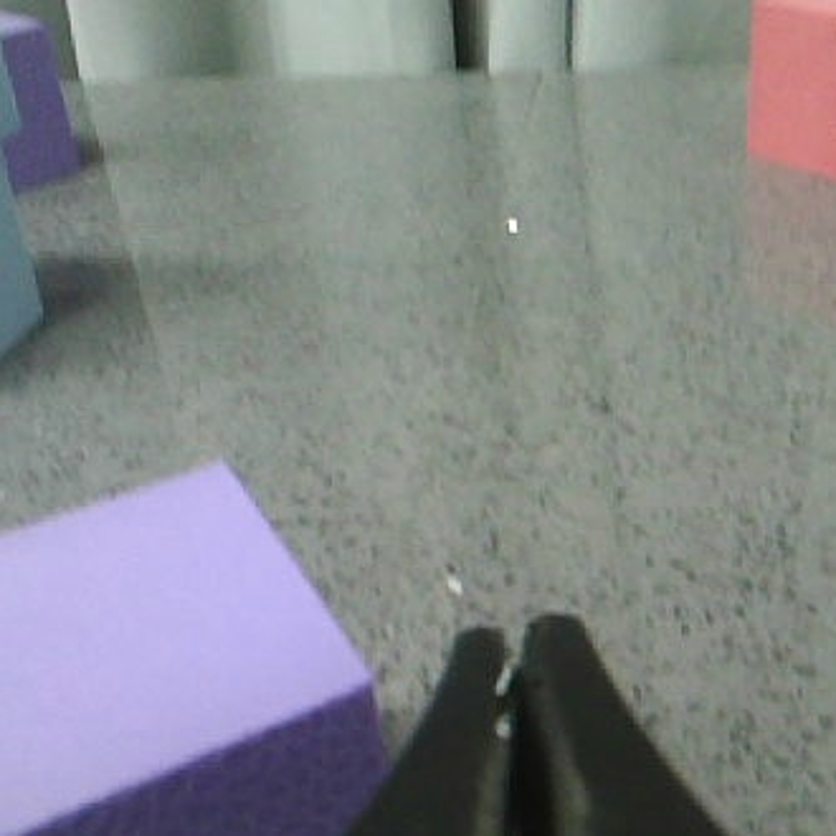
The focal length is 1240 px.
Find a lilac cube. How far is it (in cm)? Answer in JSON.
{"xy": [44, 153], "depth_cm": 50.5}
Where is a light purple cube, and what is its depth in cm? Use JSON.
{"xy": [100, 715], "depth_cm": 15.2}
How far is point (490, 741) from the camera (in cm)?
9.1
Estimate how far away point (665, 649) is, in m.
0.245
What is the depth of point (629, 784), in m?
0.085
